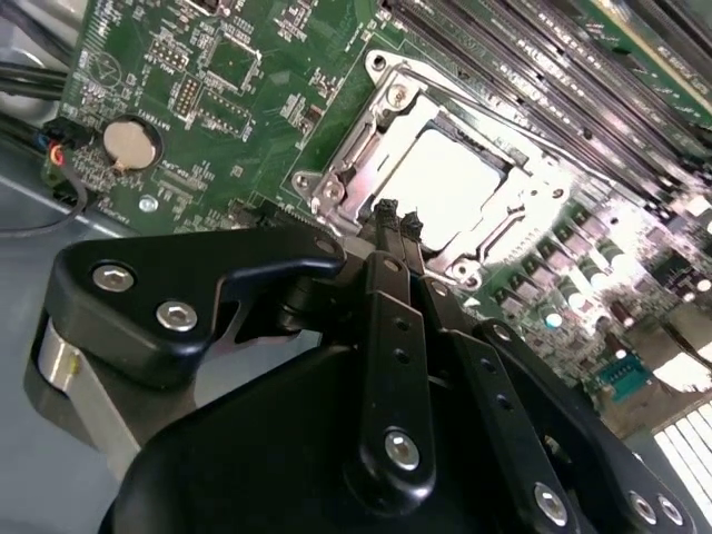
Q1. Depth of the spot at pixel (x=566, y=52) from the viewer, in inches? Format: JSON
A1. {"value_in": 6.2}

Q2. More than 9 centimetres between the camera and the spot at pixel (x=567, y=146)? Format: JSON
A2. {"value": true}

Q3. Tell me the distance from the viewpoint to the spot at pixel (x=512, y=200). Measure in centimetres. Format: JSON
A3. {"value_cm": 18.7}

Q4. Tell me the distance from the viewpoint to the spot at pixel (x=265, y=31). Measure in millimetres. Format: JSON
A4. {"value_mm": 157}

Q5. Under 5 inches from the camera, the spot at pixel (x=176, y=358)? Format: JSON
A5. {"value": true}

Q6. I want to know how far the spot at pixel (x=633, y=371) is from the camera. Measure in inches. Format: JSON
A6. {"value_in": 9.2}

